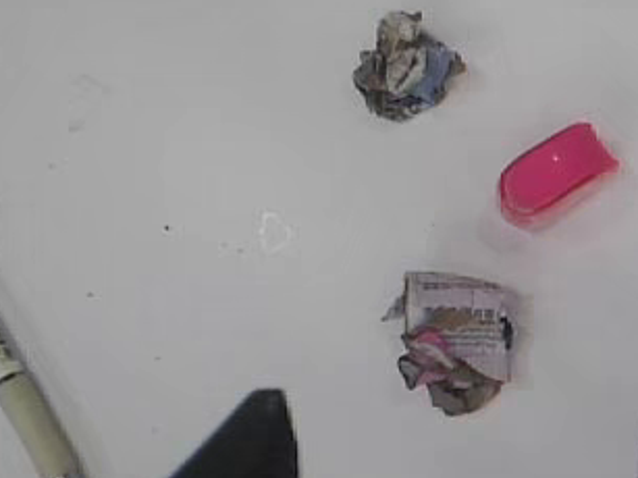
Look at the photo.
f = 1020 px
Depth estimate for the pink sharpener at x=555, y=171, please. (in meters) about 0.312 meters
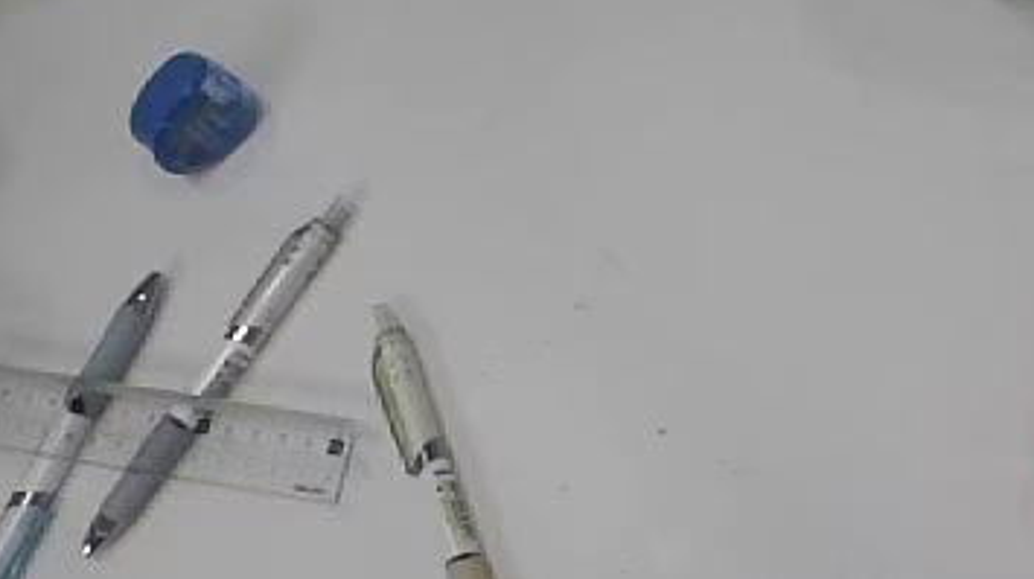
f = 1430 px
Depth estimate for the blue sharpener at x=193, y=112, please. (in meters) about 0.490 meters
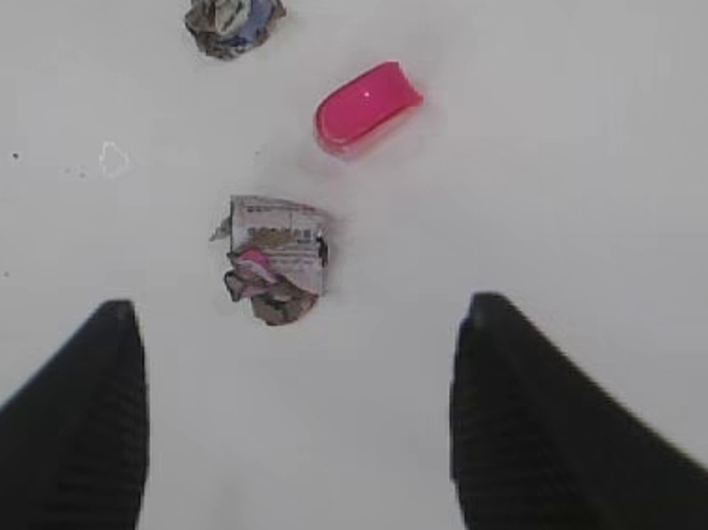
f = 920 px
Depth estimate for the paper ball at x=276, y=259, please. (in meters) about 0.315 meters
